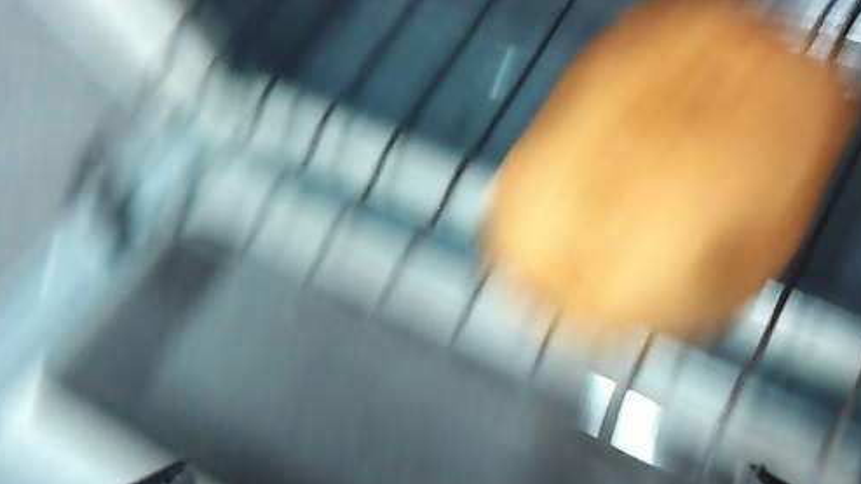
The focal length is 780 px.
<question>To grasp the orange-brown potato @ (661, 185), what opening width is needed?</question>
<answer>6.2 cm</answer>
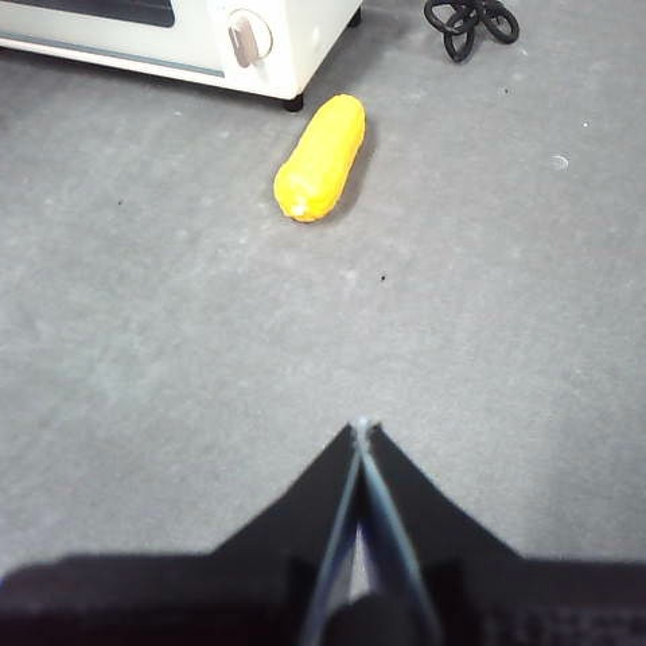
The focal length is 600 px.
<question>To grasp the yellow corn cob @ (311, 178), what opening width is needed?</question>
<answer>4.2 cm</answer>
